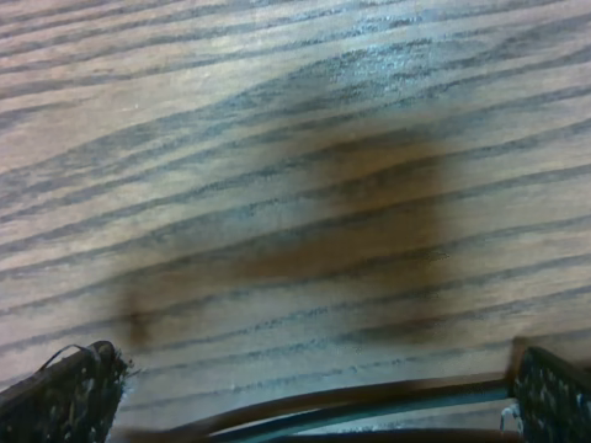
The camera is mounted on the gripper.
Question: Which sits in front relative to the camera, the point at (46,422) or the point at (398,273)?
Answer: The point at (46,422) is closest.

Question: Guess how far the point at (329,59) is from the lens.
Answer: Maybe 0.091 m.

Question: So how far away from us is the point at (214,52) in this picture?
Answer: Approximately 0.094 m.

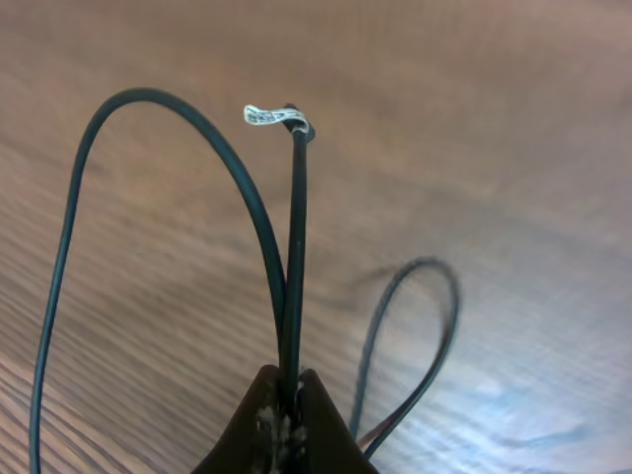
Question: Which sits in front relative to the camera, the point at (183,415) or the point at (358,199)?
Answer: The point at (183,415) is closest.

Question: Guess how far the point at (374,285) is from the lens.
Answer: Maybe 0.231 m.

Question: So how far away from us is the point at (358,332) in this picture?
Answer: Approximately 0.223 m.

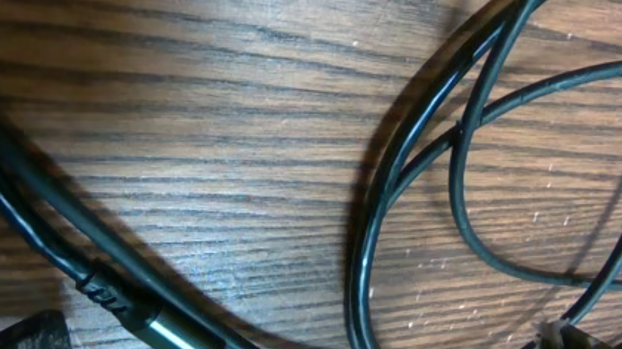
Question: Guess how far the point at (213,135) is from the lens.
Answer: Maybe 0.098 m.

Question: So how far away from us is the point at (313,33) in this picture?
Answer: Approximately 0.097 m.

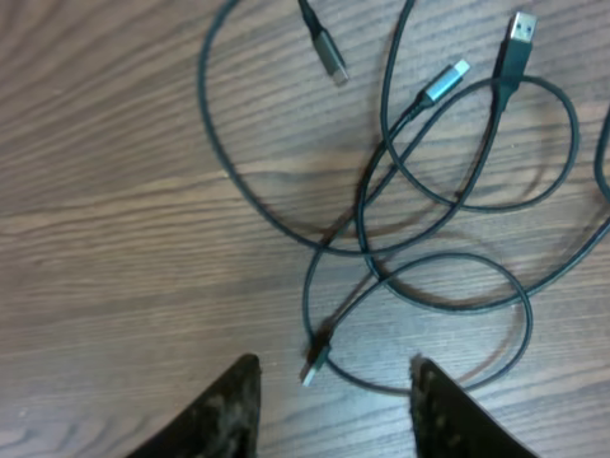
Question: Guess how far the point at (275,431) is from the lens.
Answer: Maybe 0.299 m.

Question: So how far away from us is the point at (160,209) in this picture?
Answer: Approximately 0.271 m.

